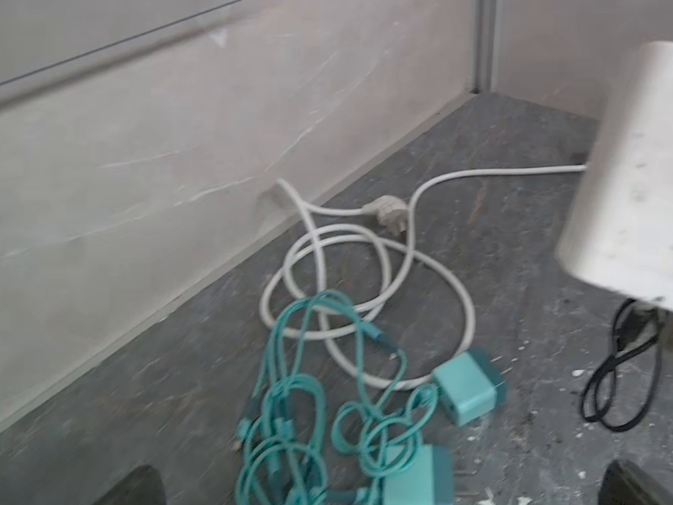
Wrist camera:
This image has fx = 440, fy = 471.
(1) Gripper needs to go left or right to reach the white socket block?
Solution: right
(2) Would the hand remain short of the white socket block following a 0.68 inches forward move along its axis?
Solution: Yes.
